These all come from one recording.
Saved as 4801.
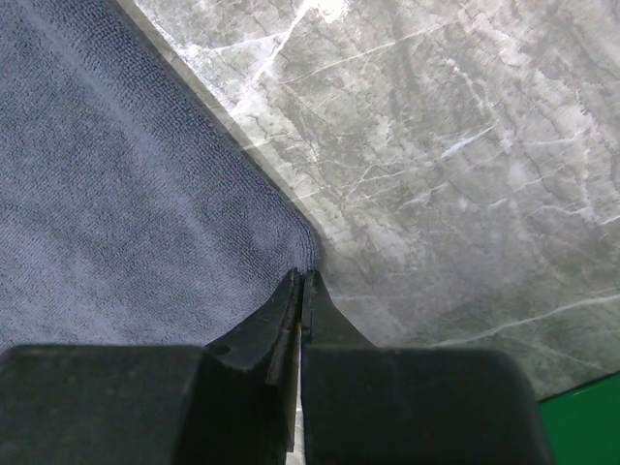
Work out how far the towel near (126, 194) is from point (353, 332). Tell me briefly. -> The towel near (126, 194) and point (353, 332) are 4.2 inches apart.
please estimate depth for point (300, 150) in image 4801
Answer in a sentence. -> Relative to the camera, point (300, 150) in image 4801 sits at a depth of 5.2 inches.
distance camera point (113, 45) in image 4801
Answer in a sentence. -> From the lens, point (113, 45) in image 4801 is about 4.9 inches away.
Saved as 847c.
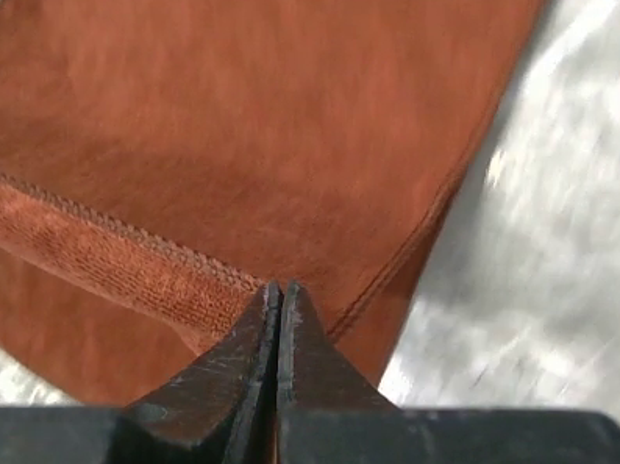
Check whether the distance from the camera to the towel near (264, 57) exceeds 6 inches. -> Yes
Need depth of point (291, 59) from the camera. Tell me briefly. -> Point (291, 59) is at a depth of 11.3 inches.
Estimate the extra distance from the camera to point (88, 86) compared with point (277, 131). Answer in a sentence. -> Along the optical axis, point (88, 86) is offset behind point (277, 131) by 2.1 inches.
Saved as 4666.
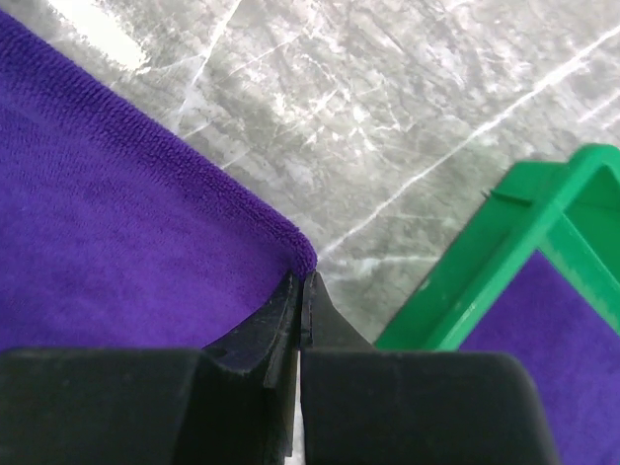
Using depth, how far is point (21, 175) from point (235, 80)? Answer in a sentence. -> Point (235, 80) lies at a distance from point (21, 175) of about 4.3 inches.
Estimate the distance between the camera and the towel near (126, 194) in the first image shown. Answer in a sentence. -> Measured from the camera, the towel near (126, 194) in the first image shown is 5.7 inches away.
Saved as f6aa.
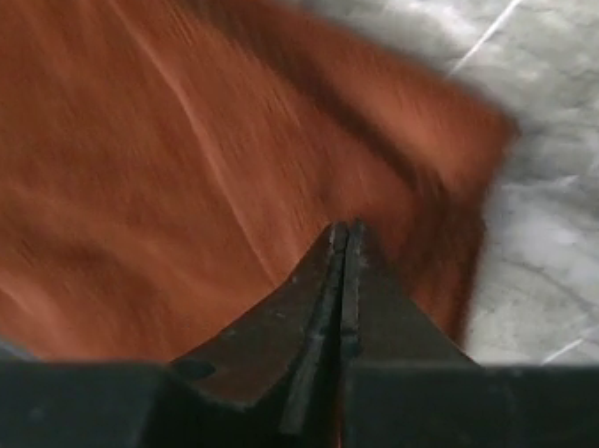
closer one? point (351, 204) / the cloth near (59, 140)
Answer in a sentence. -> Looking at point (351, 204) and the cloth near (59, 140), the camera sits closer to point (351, 204).
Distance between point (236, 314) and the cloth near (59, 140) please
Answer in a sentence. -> distance from point (236, 314) to the cloth near (59, 140) is roughly 3.1 inches
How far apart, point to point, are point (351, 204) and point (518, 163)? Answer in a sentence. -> A string stretched from point (351, 204) to point (518, 163) would measure 1.7 inches.
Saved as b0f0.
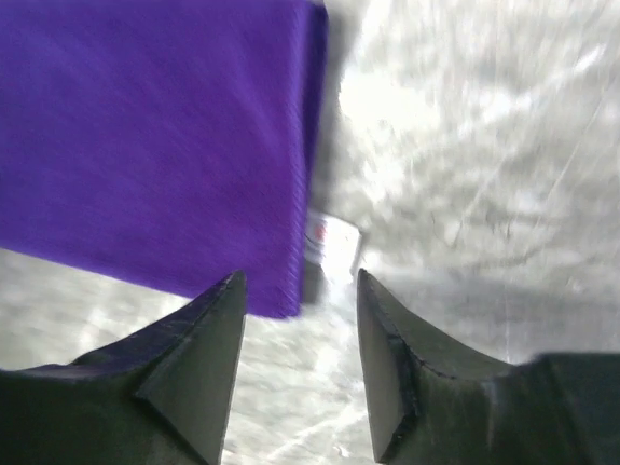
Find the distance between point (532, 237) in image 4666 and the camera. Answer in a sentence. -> Along the camera's viewing axis, point (532, 237) in image 4666 is 8.4 inches out.
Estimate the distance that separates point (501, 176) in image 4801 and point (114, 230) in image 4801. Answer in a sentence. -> The distance of point (501, 176) in image 4801 from point (114, 230) in image 4801 is about 5.7 inches.
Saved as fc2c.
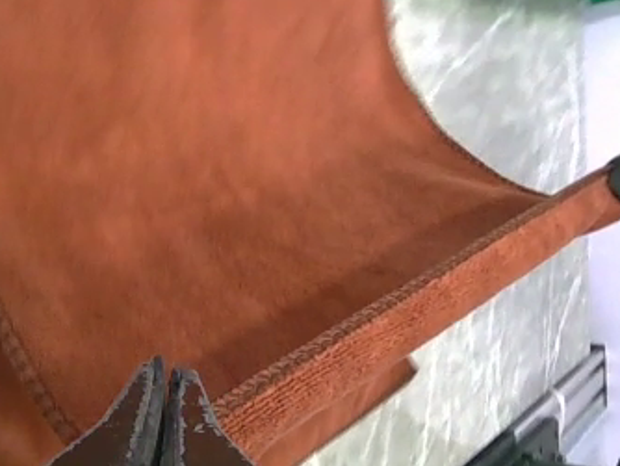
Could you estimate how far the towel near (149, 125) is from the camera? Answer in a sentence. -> As far as I can tell, the towel near (149, 125) is 10.8 inches from the camera.
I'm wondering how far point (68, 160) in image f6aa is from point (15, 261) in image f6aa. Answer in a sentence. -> The distance of point (15, 261) in image f6aa from point (68, 160) in image f6aa is about 2.5 inches.
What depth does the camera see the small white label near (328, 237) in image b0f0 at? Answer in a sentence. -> The z-distance from the camera to the small white label near (328, 237) in image b0f0 is 7.8 inches.
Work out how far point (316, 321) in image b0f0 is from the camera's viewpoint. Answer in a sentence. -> The camera sees point (316, 321) in image b0f0 at a depth of 8.1 inches.
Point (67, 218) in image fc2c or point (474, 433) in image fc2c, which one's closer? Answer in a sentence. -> Comparing point (474, 433) in image fc2c with point (67, 218) in image fc2c, the nearer to the camera is point (67, 218) in image fc2c.
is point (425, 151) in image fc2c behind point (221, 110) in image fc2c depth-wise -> Yes
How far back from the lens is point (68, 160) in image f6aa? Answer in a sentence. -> In camera coordinates, point (68, 160) in image f6aa has a depth of 9.0 inches.
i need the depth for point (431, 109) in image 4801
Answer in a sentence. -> Along the camera's viewing axis, point (431, 109) in image 4801 is 4.8 inches out.
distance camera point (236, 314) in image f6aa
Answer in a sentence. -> The estimated depth of point (236, 314) in image f6aa from the camera is 9.3 inches.
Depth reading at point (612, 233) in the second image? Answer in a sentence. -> The estimated depth of point (612, 233) in the second image from the camera is 9.1 inches.
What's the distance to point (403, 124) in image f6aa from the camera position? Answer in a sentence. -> The range from the camera to point (403, 124) in image f6aa is 6.5 inches.
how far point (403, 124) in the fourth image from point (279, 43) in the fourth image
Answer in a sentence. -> In the real scene, point (403, 124) in the fourth image and point (279, 43) in the fourth image are separated by 1.5 inches, point to point.
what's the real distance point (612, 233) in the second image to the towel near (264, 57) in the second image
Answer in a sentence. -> The distance of point (612, 233) in the second image from the towel near (264, 57) in the second image is about 6.8 inches.
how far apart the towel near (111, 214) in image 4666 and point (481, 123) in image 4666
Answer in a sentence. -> The Euclidean distance from the towel near (111, 214) in image 4666 to point (481, 123) in image 4666 measures 9.0 inches.
